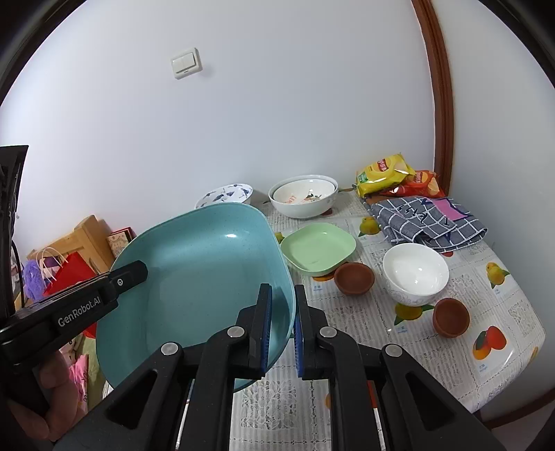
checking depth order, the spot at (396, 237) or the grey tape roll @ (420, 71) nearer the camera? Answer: There isn't a grey tape roll in this view.
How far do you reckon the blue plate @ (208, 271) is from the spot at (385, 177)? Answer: ~54.8 centimeters
